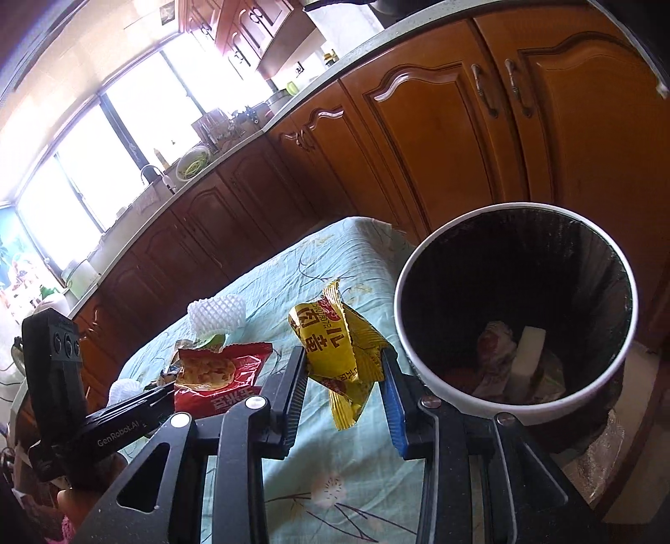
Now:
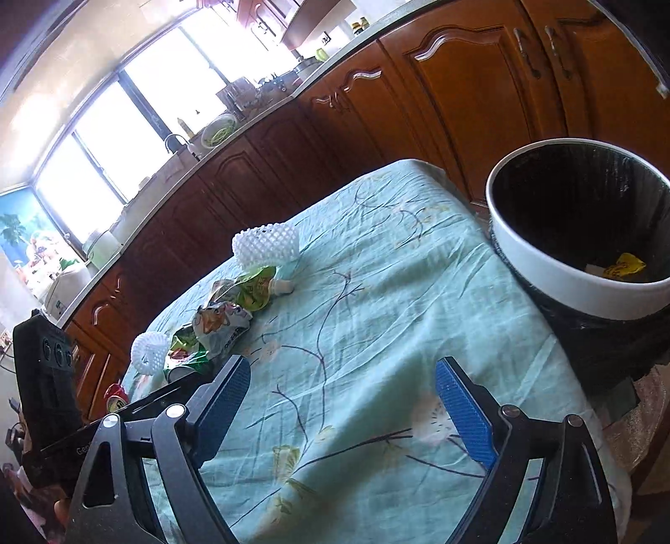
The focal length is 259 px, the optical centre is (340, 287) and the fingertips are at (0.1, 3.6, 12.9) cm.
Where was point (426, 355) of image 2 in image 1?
[321, 441]
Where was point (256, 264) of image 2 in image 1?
[208, 333]
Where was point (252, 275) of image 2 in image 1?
[205, 342]
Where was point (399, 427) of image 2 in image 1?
[303, 490]
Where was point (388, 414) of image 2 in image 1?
[296, 479]
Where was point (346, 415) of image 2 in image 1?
[264, 477]
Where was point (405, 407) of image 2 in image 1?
[307, 476]
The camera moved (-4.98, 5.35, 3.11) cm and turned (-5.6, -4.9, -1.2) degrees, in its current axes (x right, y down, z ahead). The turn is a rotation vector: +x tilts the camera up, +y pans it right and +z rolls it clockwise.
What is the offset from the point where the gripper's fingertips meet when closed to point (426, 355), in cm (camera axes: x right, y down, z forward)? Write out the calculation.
In image 1: (321, 441)
Lens distortion: too large to triangulate
Estimated depth ≈ 13.9 cm
Right of the camera ≈ 4.9 cm
Down from the camera ≈ 3.9 cm
From the fingertips = (right, down, depth) - fingertips = (4.9, 3.9, 13.9) - (0.1, 3.6, 12.9) = (4.8, 0.3, 1.0) cm
If I closed now, would that point be between the fingertips? maybe
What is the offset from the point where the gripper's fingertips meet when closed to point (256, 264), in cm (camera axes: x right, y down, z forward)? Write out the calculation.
In image 1: (208, 333)
Lens distortion: too large to triangulate
Estimated depth ≈ 29.2 cm
Right of the camera ≈ -9.8 cm
Down from the camera ≈ -2.7 cm
From the fingertips = (right, down, depth) - fingertips = (-9.8, -2.7, 29.2) - (0.1, 3.6, 12.9) = (-9.9, -6.3, 16.3) cm
If I closed now, would that point be between the fingertips? no
